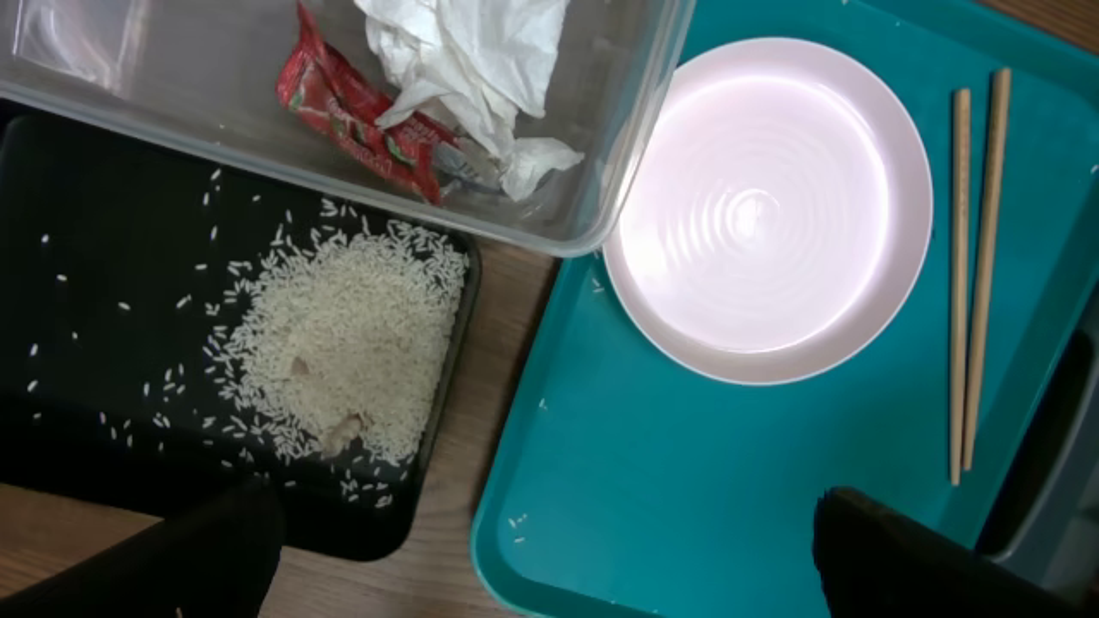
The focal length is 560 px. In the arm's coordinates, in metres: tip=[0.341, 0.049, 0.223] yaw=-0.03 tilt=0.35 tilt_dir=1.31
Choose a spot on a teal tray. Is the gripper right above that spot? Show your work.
Teal tray: at (665, 469)
Where the gripper would land: (517, 324)
Error right in the image ≈ 0.090 m
Error up in the image ≈ -0.089 m
Image right, in the arm's axes = (cos(yaw), sin(yaw)) = (cos(-0.03), sin(-0.03)) = (1.000, -0.030)
Image up, in the arm's axes = (-sin(yaw), cos(yaw)) = (0.030, 1.000)
Move = error right × image right + error up × image up = 0.090 × (1.000, -0.030) + (-0.089) × (0.030, 1.000) = (0.087, -0.092) m
Goal = tip + move = (0.341, 0.049) + (0.087, -0.092) = (0.428, -0.043) m
Length of the move = √(0.087² + (-0.092)²) = 0.127 m
Lined up (within 0.02 m)? 0.127 ≥ 0.02, so no
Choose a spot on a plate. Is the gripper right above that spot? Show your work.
Plate: at (765, 249)
Where the gripper would land: (517, 324)
Error right in the image ≈ 0.143 m
Error up in the image ≈ 0.044 m
Image right, in the arm's axes = (cos(yaw), sin(yaw)) = (cos(-0.03), sin(-0.03)) = (1.000, -0.030)
Image up, in the arm's axes = (-sin(yaw), cos(yaw)) = (0.030, 1.000)
Move = error right × image right + error up × image up = 0.143 × (1.000, -0.030) + 0.044 × (0.030, 1.000) = (0.144, 0.040) m
Goal = tip + move = (0.341, 0.049) + (0.144, 0.040) = (0.485, 0.089) m
Length of the move = √(0.144² + 0.040²) = 0.149 m
Lined up (within 0.02 m)? 0.149 ≥ 0.02, so no
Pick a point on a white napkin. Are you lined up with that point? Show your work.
White napkin: at (467, 50)
Where the gripper would land: (517, 324)
Error right in the image ≈ -0.025 m
Error up in the image ≈ 0.133 m
Image right, in the arm's axes = (cos(yaw), sin(yaw)) = (cos(-0.03), sin(-0.03)) = (1.000, -0.030)
Image up, in the arm's axes = (-sin(yaw), cos(yaw)) = (0.030, 1.000)
Move = error right × image right + error up × image up = -0.025 × (1.000, -0.030) + 0.133 × (0.030, 1.000) = (-0.021, 0.134) m
Goal = tip + move = (0.341, 0.049) + (-0.021, 0.134) = (0.320, 0.183) m
Length of the move = √((-0.021)² + 0.134²) = 0.136 m
Lined up (within 0.02 m)? 0.136 ≥ 0.02, so no
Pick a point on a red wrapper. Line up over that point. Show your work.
Red wrapper: at (327, 93)
Where the gripper would land: (517, 324)
Error right in the image ≈ -0.089 m
Error up in the image ≈ 0.112 m
Image right, in the arm's axes = (cos(yaw), sin(yaw)) = (cos(-0.03), sin(-0.03)) = (1.000, -0.030)
Image up, in the arm's axes = (-sin(yaw), cos(yaw)) = (0.030, 1.000)
Move = error right × image right + error up × image up = -0.089 × (1.000, -0.030) + 0.112 × (0.030, 1.000) = (-0.086, 0.115) m
Goal = tip + move = (0.341, 0.049) + (-0.086, 0.115) = (0.255, 0.164) m
Length of the move = √((-0.086)² + 0.115²) = 0.144 m
Lined up already (within 0.02 m)? 0.144 ≥ 0.02, so no
